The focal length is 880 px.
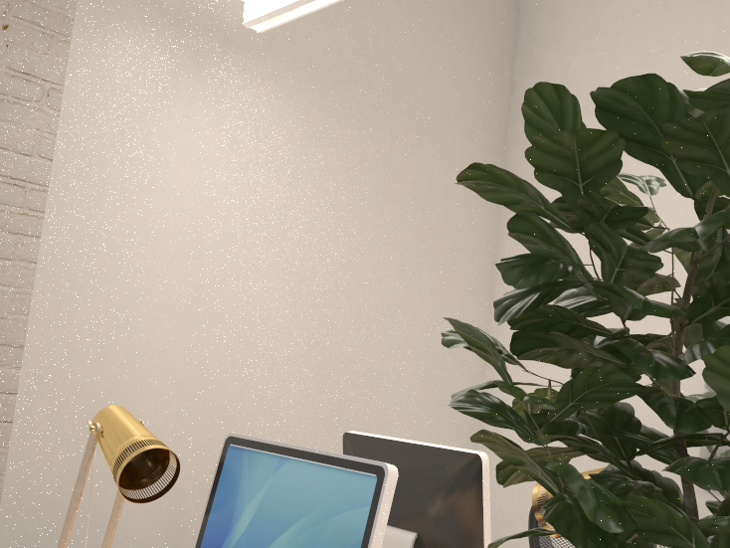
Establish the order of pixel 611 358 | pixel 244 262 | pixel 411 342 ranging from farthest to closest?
1. pixel 411 342
2. pixel 244 262
3. pixel 611 358

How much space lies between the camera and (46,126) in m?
2.66

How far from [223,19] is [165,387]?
1.25 meters

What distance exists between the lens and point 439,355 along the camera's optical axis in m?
3.69

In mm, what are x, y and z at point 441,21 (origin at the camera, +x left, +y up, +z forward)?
(-323, 1068, 3747)

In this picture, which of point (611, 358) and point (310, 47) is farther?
point (310, 47)

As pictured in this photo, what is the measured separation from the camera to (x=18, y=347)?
8.50ft

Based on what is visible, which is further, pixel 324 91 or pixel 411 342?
pixel 411 342

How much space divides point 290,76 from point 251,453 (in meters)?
1.90

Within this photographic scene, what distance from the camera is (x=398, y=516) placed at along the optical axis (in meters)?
2.07

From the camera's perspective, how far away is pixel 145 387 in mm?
2839

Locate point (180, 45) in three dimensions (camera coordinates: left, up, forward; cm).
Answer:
(60, 75, 295)

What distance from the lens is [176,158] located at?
2933 millimetres

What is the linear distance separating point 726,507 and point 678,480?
2.53 metres

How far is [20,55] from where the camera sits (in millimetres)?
2624

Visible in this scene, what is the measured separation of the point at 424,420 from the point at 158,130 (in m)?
1.58

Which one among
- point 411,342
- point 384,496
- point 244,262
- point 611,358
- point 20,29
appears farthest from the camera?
point 411,342

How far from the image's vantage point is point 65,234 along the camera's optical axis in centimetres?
269

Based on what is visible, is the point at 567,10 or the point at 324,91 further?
the point at 567,10

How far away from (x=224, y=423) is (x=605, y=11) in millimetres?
2299

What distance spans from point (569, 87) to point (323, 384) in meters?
1.67

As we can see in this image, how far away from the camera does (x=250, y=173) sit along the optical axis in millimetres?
3113

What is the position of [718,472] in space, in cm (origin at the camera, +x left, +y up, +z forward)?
(-28, -15, 67)
